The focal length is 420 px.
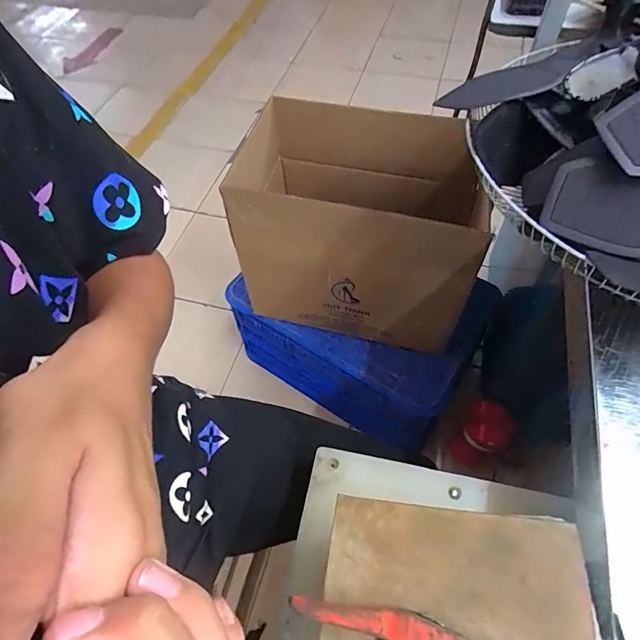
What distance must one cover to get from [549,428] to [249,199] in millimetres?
823

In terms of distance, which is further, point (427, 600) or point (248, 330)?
point (248, 330)

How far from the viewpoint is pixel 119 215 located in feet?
0.973

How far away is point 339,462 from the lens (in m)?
0.444

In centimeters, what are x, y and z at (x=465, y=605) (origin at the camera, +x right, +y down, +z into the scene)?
(8.4, 16.4, 24.3)

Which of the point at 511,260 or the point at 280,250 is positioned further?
the point at 511,260

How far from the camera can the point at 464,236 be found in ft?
2.084

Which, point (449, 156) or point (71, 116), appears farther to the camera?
point (449, 156)

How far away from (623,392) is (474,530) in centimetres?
18.9

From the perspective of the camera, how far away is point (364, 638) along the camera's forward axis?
23.9 centimetres

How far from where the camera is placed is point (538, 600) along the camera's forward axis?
0.243 metres

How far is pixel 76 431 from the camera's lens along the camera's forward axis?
133 mm

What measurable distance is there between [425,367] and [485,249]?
12.55 inches

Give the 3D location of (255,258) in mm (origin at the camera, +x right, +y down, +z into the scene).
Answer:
(-128, -121, 834)

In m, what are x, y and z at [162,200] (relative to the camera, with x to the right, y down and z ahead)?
(-0.131, -0.099, 0.349)

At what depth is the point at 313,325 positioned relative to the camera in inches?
37.26

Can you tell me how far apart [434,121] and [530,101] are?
0.335 m

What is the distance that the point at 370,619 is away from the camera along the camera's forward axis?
8.85 inches

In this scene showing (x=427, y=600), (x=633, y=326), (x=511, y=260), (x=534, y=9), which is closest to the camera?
(x=427, y=600)

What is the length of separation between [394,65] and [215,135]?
946 mm

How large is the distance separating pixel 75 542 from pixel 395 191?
0.906 meters

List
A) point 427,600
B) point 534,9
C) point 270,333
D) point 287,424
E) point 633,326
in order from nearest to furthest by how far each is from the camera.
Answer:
point 427,600, point 633,326, point 287,424, point 534,9, point 270,333

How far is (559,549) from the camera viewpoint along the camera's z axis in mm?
257
